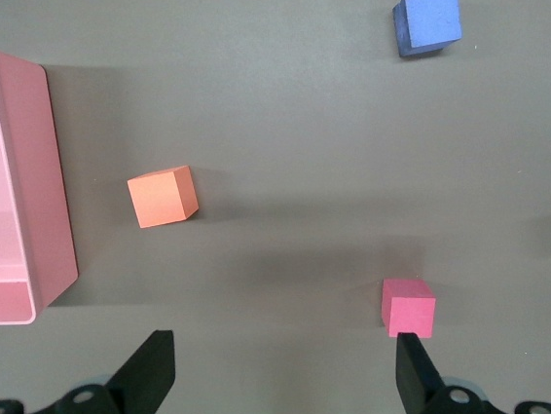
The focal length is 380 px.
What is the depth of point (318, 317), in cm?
56.4
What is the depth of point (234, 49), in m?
0.482
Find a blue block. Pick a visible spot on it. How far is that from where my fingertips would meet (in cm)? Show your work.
Where the fingertips would meet: at (287, 340), depth ≈ 16.4 cm
Blue block: at (427, 25), depth ≈ 42.4 cm
Forward = object depth − fingertip depth = 42.4 − 16.4 = 26.0 cm
Right of the fingertips ≈ 14.3 cm
Down from the fingertips ≈ -25.7 cm
Distance = √(forward² + right² + down²) = √(26.0² + 14.3² + (-25.7)²) = 39.3 cm
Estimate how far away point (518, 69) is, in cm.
49.0
